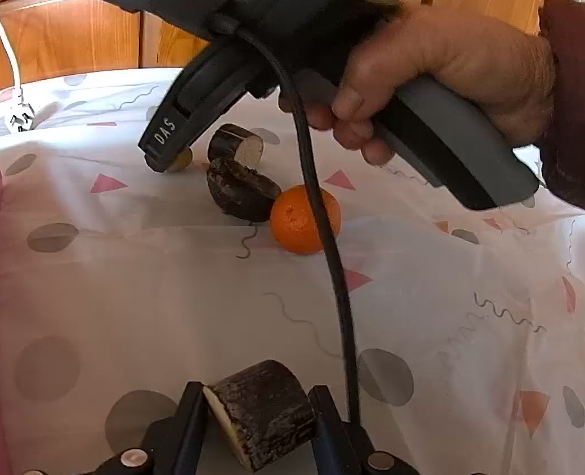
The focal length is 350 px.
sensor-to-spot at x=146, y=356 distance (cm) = 11.9
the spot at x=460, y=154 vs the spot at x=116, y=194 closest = spot at x=460, y=154
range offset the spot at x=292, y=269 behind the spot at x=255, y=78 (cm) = 5.9
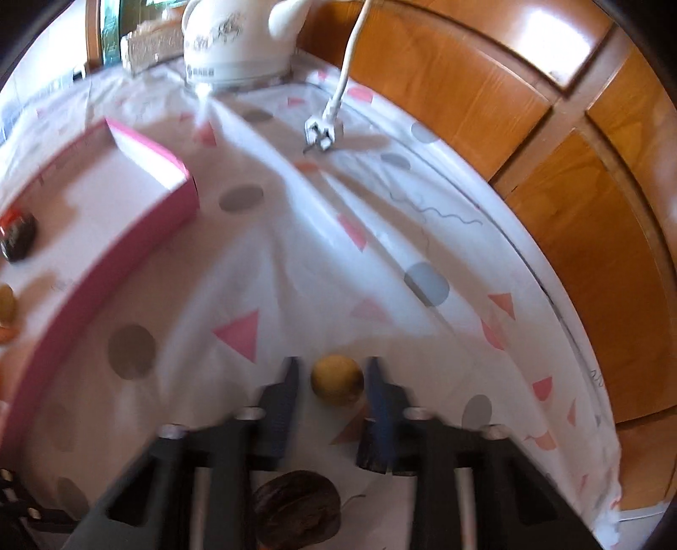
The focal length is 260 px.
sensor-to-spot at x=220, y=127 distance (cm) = 17.6
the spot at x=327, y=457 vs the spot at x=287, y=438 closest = spot at x=287, y=438
